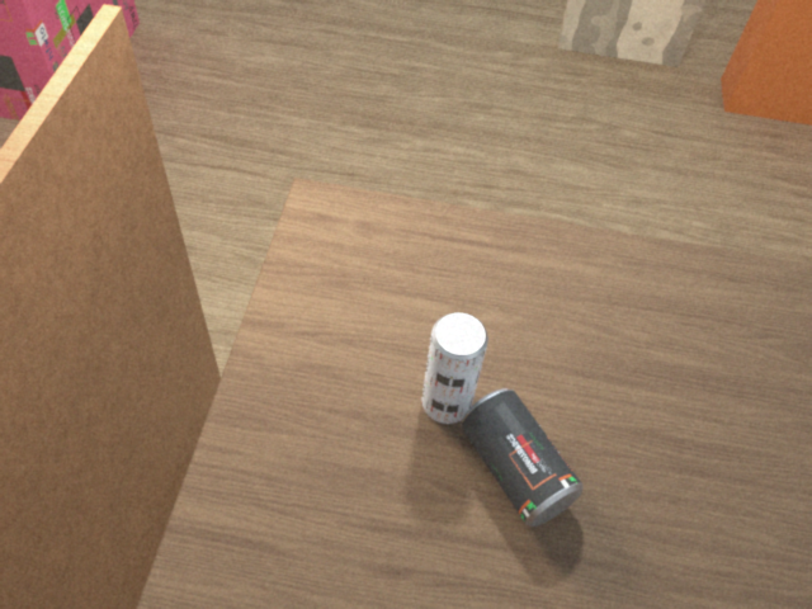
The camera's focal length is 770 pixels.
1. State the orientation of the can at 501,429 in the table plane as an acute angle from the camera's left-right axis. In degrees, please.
~60°
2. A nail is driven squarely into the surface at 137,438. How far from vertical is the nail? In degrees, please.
~90°
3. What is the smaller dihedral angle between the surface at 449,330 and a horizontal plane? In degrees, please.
~0°
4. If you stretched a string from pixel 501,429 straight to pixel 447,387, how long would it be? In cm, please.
~6.6 centimetres
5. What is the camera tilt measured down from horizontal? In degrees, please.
~54°
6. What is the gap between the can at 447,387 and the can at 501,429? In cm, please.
~1.0 centimetres
